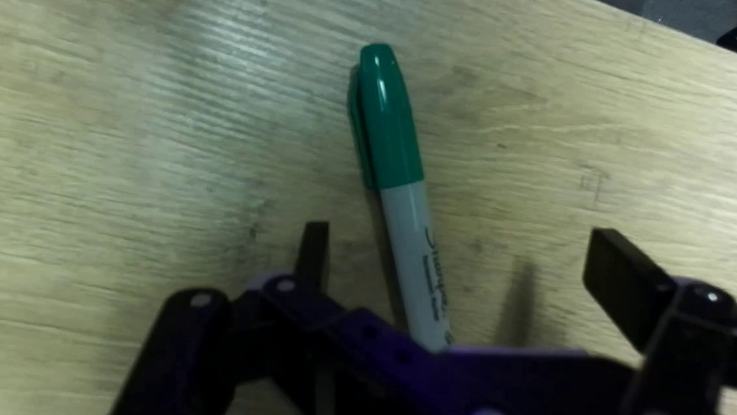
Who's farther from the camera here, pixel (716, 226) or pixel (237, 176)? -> pixel (716, 226)
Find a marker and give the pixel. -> (404, 192)
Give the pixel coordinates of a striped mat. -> no striped mat visible
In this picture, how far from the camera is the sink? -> sink not visible
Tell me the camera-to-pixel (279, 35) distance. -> 0.181 m
